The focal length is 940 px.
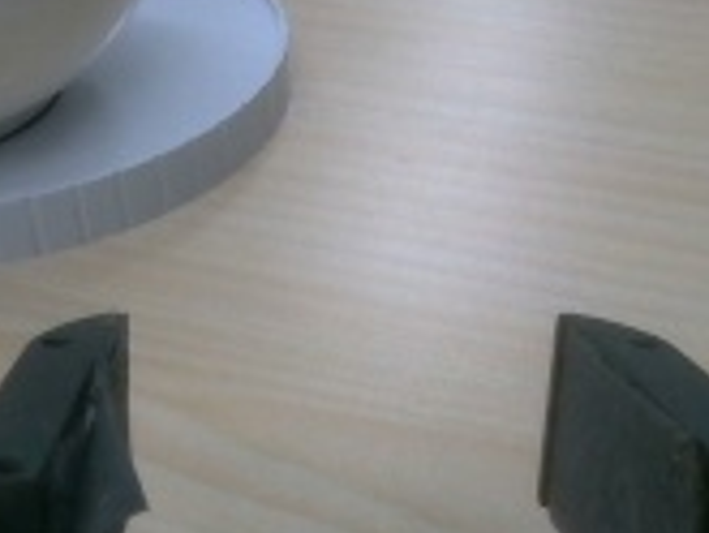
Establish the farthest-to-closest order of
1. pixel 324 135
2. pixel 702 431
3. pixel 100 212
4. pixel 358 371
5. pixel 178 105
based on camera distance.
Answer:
pixel 324 135 → pixel 178 105 → pixel 100 212 → pixel 358 371 → pixel 702 431

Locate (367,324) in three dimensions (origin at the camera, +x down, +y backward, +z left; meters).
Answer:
(0.012, -0.188, -0.002)

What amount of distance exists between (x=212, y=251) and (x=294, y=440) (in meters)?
0.059

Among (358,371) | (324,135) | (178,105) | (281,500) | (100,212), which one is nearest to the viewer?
(281,500)

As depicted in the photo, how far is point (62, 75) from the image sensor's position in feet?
0.641

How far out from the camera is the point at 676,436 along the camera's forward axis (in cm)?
7.8

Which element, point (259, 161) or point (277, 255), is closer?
point (277, 255)

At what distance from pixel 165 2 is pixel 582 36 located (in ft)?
0.417

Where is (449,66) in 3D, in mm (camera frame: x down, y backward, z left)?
(-58, -280, -27)

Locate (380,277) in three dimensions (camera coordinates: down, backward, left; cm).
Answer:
(0.2, -20.1, -0.5)

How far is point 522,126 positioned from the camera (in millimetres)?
254

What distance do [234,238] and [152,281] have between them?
2.3 centimetres

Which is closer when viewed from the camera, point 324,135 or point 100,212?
point 100,212

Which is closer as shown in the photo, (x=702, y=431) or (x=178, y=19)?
(x=702, y=431)

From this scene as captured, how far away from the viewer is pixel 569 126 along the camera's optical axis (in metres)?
0.255

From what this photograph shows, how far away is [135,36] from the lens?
0.255 metres

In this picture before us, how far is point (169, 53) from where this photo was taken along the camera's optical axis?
248 mm

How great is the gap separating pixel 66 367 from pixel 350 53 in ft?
0.708

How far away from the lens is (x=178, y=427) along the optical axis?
0.164 meters

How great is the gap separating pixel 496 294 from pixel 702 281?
0.044m

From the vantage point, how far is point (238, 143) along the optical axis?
227mm

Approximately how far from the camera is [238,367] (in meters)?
0.177
